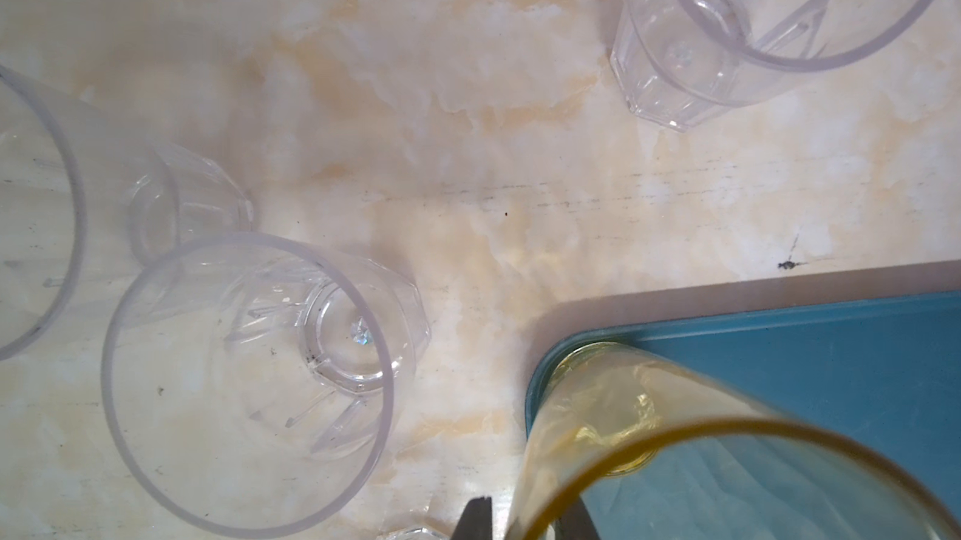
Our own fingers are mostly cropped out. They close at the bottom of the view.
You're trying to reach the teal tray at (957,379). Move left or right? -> right
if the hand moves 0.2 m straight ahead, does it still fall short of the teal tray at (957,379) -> no
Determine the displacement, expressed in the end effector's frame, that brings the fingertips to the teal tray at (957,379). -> 0.213 m right, 0.037 m down, 0.096 m forward
